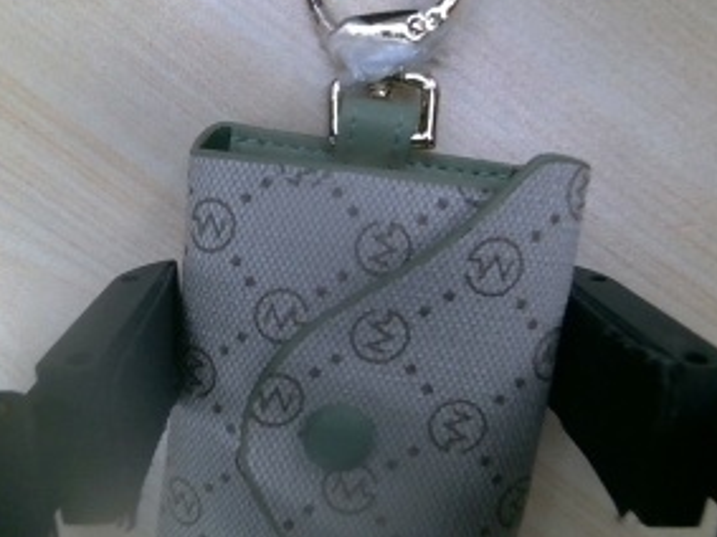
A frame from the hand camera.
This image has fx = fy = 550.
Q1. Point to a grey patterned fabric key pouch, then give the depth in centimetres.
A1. (378, 366), 6.9 cm

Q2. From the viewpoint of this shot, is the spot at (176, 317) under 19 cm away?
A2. Yes.

